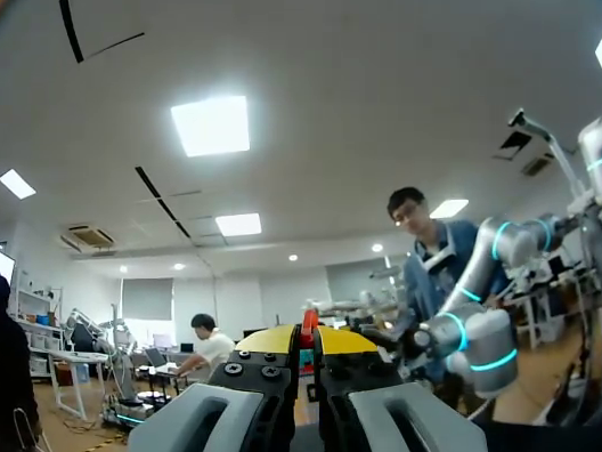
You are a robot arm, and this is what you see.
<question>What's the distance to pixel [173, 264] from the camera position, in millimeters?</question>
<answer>Around 4150 millimeters</answer>
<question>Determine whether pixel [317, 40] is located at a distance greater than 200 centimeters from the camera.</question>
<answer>No</answer>
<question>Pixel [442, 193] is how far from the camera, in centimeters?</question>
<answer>Around 341.7 centimeters</answer>
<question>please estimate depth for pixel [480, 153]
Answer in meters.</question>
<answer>Around 2.490 meters</answer>
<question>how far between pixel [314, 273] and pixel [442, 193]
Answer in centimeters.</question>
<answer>Around 304.0 centimeters</answer>
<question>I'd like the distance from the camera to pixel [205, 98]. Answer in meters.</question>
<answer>Around 1.511 meters</answer>
